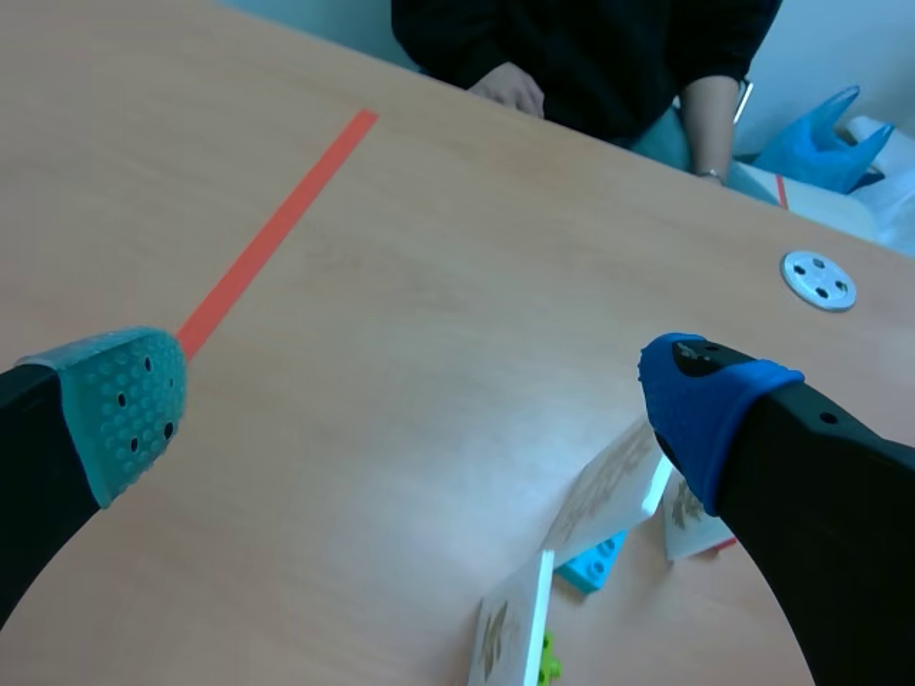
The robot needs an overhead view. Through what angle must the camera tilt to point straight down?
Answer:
~36 degrees.
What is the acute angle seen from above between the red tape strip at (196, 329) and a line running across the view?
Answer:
~71 degrees.
